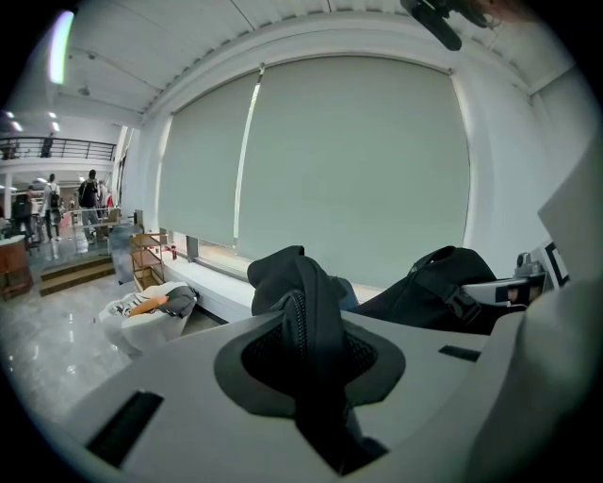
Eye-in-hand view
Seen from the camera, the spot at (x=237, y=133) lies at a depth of 1019 mm.
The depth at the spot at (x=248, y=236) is 1118 mm.
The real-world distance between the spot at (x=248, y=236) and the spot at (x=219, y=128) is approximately 1136 mm.
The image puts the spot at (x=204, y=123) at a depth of 1112 mm.
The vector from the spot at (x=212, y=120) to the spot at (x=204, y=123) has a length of 131 mm.
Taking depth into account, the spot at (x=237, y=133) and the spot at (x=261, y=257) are 1111 mm apart.
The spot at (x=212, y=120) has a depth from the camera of 1080 mm.
